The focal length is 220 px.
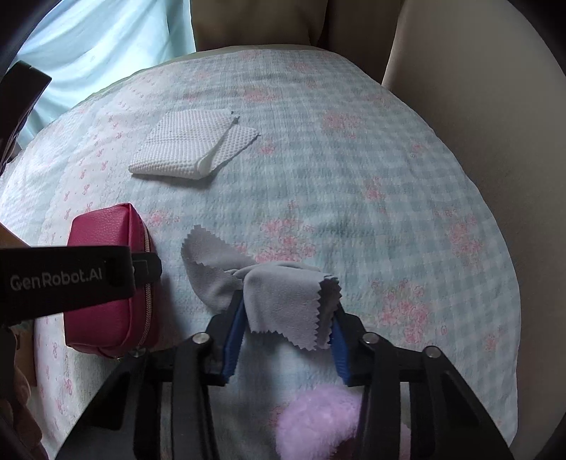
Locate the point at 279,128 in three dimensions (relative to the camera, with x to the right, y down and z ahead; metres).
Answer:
(-0.004, -0.111, 0.194)

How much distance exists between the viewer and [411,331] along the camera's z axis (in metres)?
0.116

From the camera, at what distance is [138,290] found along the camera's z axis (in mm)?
101

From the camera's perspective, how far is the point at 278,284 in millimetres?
95

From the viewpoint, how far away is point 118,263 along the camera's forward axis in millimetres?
61

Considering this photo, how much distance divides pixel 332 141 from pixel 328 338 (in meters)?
0.170

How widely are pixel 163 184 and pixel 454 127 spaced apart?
1.650ft

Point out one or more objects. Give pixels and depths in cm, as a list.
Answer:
- grey cloth (272, 297): 9.7 cm

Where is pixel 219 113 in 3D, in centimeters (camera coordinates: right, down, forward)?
(-7.2, -14.4, 20.6)

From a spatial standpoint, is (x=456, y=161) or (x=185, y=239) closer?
(x=185, y=239)

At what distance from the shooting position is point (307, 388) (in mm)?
101

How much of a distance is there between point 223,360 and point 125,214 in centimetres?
11.3

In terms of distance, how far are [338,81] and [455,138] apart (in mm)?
271

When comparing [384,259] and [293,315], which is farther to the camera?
[384,259]

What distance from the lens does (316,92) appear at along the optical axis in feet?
0.770

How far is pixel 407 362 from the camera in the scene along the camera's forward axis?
65 mm

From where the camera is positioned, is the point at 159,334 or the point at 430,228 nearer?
the point at 159,334

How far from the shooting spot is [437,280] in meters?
0.130
